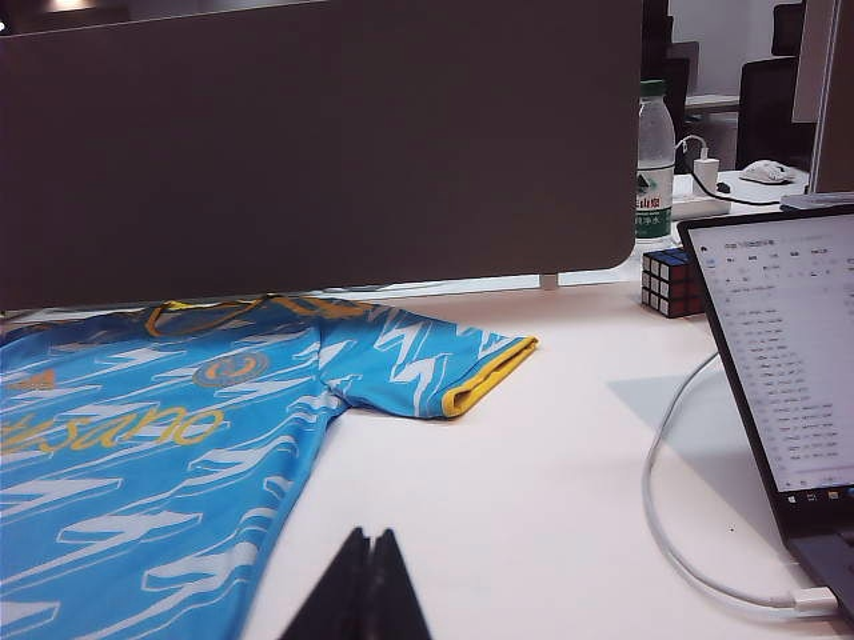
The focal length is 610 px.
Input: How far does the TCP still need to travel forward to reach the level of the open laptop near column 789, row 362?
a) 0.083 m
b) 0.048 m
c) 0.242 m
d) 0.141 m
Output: c
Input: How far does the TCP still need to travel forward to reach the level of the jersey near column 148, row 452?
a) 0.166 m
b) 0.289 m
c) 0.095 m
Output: b
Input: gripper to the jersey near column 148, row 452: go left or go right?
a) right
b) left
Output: b
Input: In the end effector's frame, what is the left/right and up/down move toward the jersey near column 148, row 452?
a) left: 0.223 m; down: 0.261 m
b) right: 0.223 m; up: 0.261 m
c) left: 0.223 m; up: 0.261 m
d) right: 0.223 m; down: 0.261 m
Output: a
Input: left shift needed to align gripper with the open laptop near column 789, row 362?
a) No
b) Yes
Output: a
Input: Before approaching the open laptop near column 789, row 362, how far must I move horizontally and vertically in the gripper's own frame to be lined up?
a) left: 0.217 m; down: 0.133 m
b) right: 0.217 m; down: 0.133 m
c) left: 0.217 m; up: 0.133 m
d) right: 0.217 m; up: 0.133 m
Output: b
